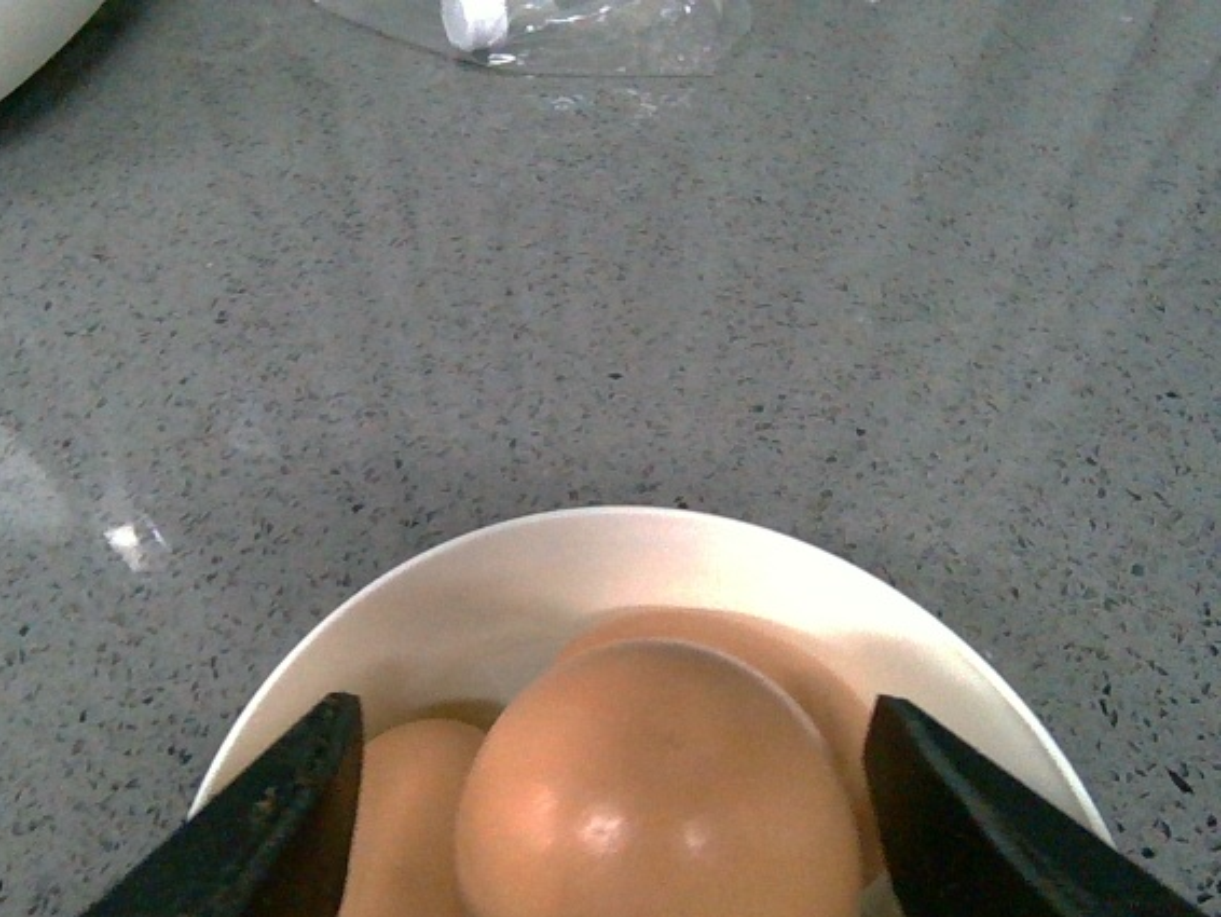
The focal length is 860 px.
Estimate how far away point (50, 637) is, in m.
0.178
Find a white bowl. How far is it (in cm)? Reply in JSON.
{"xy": [460, 624], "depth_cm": 13.4}
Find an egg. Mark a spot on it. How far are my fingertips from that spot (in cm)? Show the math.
Where the fingertips would meet: at (600, 721), depth ≈ 10.0 cm
Egg: at (656, 861), depth ≈ 8.3 cm
Ahead = object depth - fingertip depth = 8.3 - 10.0 = -1.7 cm
Right of the fingertips ≈ 0.4 cm
Down from the fingertips ≈ 1.0 cm
Distance = √(ahead² + right² + down²) = √((-1.7)² + 0.4² + 1.0²) = 2.0 cm
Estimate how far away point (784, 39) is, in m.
0.318
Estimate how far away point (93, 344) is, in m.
0.229
